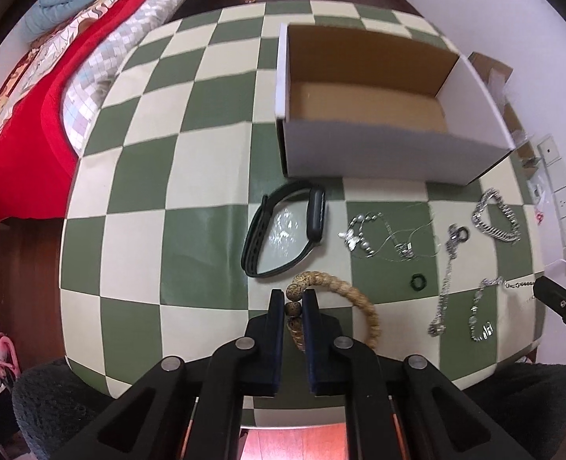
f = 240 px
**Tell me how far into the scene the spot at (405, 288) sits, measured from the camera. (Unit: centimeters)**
16.8 centimeters

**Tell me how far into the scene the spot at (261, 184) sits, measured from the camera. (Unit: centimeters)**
19.4 centimeters

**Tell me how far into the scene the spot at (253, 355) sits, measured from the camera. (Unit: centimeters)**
7.2 centimeters

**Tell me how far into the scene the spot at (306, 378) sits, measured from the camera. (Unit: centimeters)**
15.4 centimeters

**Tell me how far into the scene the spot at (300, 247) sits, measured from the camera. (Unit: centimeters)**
18.0 centimeters

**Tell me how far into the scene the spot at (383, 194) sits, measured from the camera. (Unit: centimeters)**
18.7 centimeters

